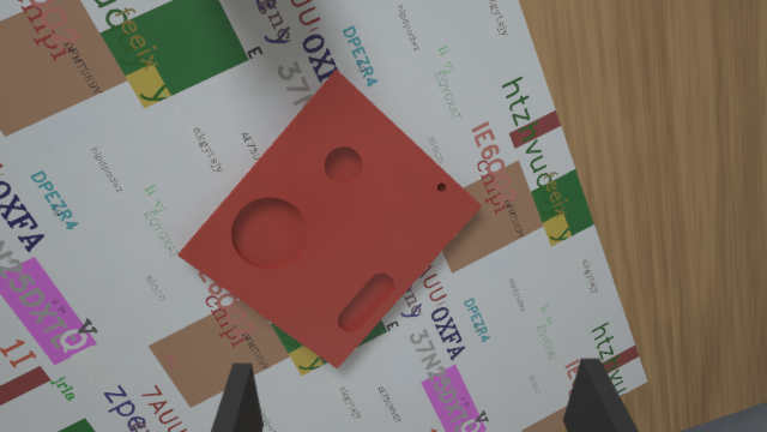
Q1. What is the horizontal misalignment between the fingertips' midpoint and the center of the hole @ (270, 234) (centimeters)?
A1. 4 centimetres.

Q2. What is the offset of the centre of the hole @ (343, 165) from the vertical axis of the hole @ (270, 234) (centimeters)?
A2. 5 centimetres.

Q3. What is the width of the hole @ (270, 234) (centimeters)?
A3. 4 centimetres.

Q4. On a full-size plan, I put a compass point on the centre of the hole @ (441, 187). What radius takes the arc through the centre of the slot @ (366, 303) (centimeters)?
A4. 8 centimetres.

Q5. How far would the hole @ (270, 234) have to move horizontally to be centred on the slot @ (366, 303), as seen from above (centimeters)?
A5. 7 centimetres.

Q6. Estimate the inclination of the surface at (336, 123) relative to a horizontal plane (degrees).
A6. 0°.

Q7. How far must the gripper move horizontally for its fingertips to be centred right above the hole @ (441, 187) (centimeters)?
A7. 6 centimetres.

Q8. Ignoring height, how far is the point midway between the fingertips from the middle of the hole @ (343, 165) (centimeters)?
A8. 4 centimetres.

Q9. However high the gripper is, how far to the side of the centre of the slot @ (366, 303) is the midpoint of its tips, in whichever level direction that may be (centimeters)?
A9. 4 centimetres.

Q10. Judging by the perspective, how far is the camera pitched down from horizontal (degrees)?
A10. 74°.

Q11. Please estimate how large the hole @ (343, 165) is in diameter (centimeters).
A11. 2 centimetres.

